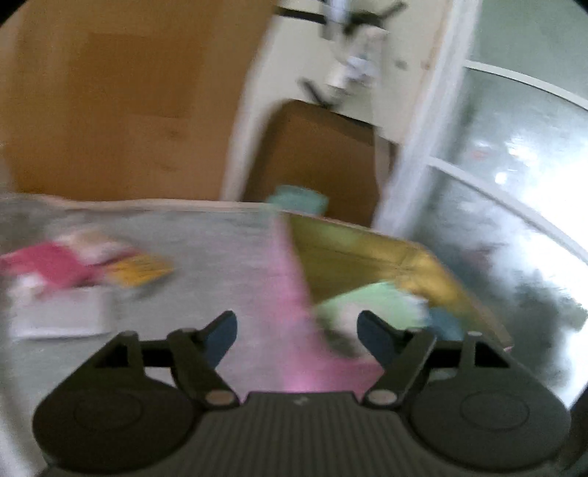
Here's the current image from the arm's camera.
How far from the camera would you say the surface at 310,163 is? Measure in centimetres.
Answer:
I'd say 47.0 cm.
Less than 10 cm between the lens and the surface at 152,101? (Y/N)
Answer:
N.
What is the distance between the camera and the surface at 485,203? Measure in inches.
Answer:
I'd estimate 17.8 in.
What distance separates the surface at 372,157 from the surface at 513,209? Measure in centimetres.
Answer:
roughly 31.1 cm
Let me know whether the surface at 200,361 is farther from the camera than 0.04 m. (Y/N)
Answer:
Y.
